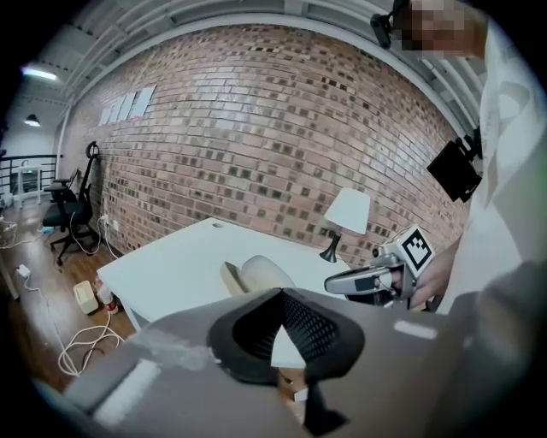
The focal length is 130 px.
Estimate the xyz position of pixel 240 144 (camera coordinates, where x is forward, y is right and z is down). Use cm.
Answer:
(62.0, -18.9, -41.3)

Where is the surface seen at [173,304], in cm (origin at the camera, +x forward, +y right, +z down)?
(18.0, -19.5, 15.8)

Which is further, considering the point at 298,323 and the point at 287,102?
the point at 287,102

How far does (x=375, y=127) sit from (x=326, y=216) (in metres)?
0.67

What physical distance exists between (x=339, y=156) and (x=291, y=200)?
363 mm

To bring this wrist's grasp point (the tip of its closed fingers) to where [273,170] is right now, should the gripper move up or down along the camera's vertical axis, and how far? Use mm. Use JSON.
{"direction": "up", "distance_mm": 318}

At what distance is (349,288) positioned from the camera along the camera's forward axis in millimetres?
171

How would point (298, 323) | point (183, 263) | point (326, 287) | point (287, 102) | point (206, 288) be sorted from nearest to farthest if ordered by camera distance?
point (298, 323) → point (326, 287) → point (206, 288) → point (183, 263) → point (287, 102)

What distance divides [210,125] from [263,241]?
28.42 inches

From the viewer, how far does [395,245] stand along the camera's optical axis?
0.17 metres

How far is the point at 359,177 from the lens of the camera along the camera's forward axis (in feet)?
2.11

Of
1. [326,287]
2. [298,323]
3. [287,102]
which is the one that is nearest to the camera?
[298,323]

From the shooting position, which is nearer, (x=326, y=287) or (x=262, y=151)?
(x=326, y=287)

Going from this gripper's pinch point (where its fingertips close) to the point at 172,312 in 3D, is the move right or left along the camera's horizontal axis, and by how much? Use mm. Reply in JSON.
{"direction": "left", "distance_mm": 193}

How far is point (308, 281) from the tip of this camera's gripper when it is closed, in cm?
34.4

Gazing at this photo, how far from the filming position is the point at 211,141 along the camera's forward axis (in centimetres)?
61.5

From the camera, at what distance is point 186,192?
67.8cm

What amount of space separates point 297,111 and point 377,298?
0.84m

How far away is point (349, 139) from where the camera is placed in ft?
1.96

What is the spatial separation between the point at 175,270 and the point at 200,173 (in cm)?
58.9

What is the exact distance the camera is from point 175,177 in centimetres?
65.7

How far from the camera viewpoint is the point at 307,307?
7.3 centimetres

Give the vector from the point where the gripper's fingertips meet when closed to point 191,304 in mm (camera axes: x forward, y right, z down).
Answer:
(89, -171, 110)

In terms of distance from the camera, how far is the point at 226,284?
234 millimetres

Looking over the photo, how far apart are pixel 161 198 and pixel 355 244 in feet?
4.25

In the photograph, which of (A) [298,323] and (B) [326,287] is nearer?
(A) [298,323]

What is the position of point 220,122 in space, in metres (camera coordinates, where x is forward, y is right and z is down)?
(0.591, -0.314, -0.555)
